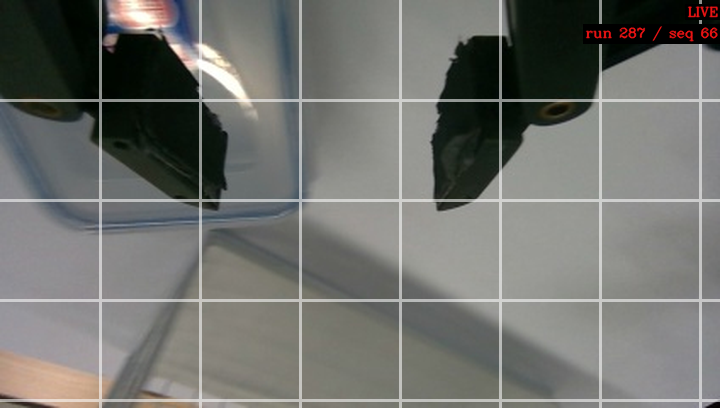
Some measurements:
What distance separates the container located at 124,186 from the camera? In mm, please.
241

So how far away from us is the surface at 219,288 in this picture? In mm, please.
281

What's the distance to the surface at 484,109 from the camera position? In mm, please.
67

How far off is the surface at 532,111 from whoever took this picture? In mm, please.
65

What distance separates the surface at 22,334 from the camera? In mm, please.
302

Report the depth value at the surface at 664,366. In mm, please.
384

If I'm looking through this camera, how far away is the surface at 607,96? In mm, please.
235

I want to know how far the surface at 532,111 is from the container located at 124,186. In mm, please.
255

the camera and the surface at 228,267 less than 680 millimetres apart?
yes

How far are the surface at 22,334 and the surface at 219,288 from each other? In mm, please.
177

